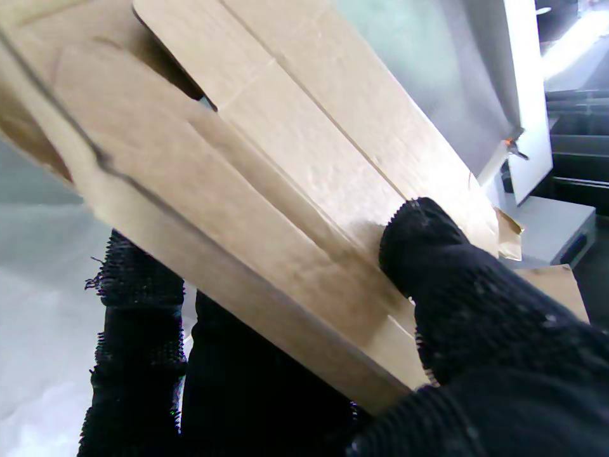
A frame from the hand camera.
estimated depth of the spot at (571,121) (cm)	272
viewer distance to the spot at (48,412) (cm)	50
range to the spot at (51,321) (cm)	48
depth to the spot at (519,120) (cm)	125
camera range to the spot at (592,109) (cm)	272
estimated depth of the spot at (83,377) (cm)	52
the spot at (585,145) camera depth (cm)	236
